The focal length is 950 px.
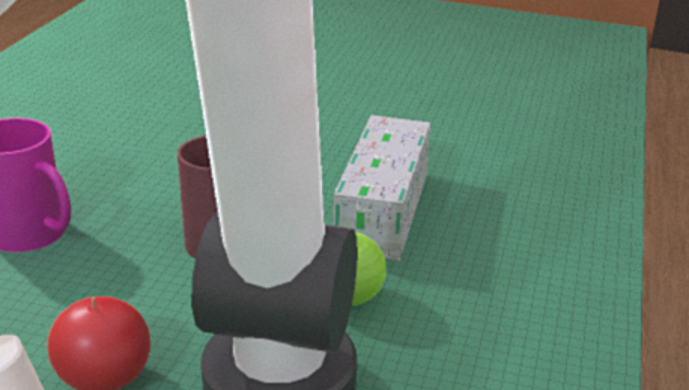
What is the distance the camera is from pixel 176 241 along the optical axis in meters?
1.001

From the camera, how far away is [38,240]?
979mm

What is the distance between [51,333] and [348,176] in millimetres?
342

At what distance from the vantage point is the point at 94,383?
76.6cm

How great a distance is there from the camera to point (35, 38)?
1474 millimetres

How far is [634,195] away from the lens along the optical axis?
1111mm

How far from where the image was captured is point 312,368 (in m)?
0.770

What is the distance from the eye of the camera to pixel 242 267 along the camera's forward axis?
27.66 inches

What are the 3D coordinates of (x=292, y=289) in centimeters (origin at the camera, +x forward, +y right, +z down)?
(70.5, -3.8, 7.0)

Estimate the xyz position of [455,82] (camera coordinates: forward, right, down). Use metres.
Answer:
(1.386, 0.161, -0.164)

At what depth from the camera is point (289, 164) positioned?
25.14 inches
